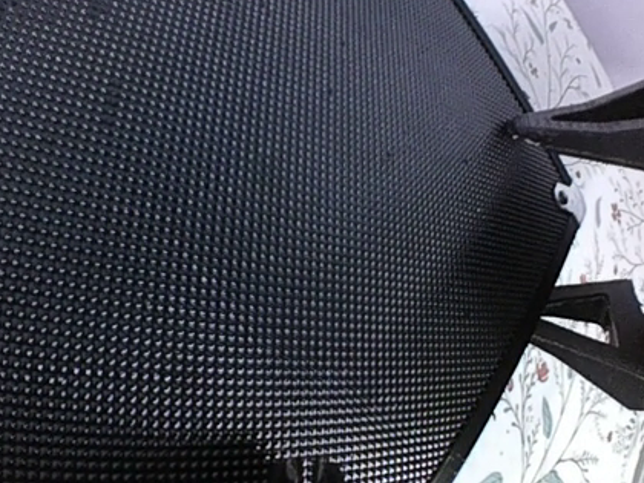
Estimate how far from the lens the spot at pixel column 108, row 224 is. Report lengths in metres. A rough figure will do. Around 0.09 metres.
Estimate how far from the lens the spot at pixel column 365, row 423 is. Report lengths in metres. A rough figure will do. Around 0.11 metres.
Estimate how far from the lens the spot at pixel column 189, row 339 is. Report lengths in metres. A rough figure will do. Around 0.09 metres.
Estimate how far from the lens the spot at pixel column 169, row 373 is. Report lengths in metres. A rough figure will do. Around 0.09 metres.
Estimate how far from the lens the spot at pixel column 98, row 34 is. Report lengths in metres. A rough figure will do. Around 0.09 metres.
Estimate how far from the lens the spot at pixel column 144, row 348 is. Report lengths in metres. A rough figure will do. Around 0.09 metres.
